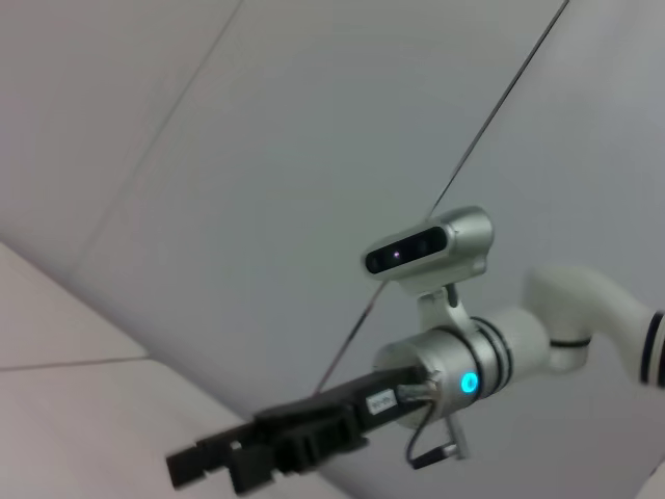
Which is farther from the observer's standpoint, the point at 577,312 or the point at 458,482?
the point at 458,482

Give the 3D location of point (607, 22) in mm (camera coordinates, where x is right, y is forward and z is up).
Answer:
(334, 757, 274)

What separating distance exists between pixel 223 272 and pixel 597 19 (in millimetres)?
548

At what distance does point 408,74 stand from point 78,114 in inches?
17.24

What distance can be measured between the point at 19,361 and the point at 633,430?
661 millimetres

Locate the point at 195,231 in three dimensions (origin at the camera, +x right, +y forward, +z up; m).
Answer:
(-0.168, 0.820, 0.028)

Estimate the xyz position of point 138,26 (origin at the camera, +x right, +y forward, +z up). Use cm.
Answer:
(-24.6, 84.4, 30.0)

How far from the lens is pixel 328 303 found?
0.790 m

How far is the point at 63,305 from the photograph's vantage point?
2.588 ft

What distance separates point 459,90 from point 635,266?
11.47 inches

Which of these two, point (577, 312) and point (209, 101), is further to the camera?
point (209, 101)

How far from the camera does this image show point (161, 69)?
2.743ft

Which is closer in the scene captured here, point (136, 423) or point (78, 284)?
point (136, 423)

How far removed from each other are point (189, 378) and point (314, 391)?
0.162m

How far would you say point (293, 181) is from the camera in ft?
2.636

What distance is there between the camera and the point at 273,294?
80.1cm

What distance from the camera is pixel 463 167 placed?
770 mm

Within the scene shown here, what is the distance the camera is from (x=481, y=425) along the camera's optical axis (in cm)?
76.4

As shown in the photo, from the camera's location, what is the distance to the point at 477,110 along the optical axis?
2.539 ft

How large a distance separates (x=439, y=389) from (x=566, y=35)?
517mm

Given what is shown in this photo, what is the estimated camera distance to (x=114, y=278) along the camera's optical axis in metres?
0.832
